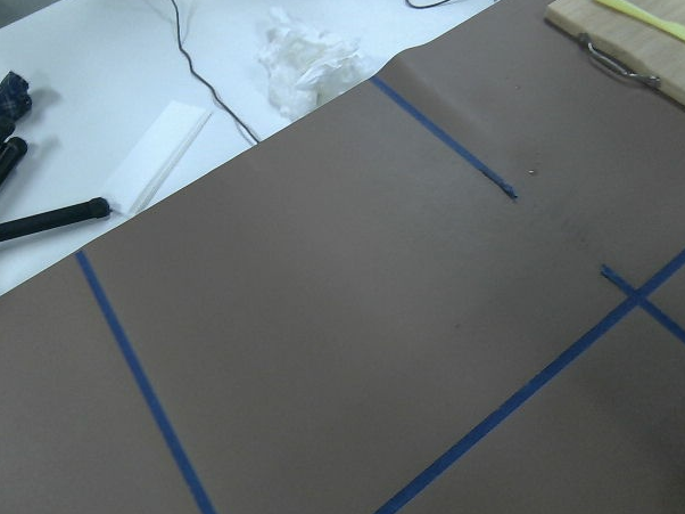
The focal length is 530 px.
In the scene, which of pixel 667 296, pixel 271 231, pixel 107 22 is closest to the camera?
pixel 667 296

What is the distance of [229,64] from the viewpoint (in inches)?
34.28

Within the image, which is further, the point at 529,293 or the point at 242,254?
the point at 242,254

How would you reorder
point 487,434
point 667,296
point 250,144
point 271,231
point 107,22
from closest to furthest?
point 487,434, point 667,296, point 271,231, point 250,144, point 107,22

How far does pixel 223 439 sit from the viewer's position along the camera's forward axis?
17.89 inches

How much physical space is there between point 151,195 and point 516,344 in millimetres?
527

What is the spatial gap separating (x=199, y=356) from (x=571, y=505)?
336mm

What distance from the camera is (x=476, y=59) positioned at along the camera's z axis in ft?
2.18

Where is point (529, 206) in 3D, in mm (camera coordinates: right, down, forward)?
(193, -52, 544)

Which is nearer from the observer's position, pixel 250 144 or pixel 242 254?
pixel 242 254

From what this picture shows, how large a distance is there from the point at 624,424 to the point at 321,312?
27.3 centimetres

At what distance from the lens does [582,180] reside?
55.4 cm

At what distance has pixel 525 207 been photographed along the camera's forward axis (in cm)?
54.5

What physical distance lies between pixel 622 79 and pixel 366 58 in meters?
0.36

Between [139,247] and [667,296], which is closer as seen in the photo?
[667,296]

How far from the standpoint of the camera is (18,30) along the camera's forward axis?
991mm

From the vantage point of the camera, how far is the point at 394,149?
604 millimetres

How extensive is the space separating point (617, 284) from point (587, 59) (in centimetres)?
31.2

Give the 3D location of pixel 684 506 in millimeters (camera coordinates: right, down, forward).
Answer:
(255, 186, 392)

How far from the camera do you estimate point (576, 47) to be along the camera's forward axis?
65.8 cm

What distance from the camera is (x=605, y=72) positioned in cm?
63.0

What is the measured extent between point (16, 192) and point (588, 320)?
77.6 cm

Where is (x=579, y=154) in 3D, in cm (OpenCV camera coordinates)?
(25.7, -11.1, 57.3)
